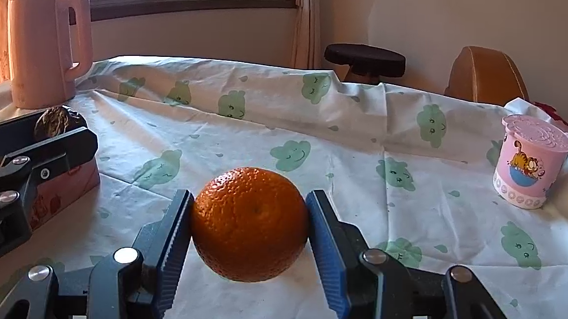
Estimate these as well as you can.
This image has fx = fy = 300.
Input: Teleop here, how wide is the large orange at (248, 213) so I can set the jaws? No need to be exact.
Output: 0.04 meters
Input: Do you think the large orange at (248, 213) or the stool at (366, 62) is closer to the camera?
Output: the large orange
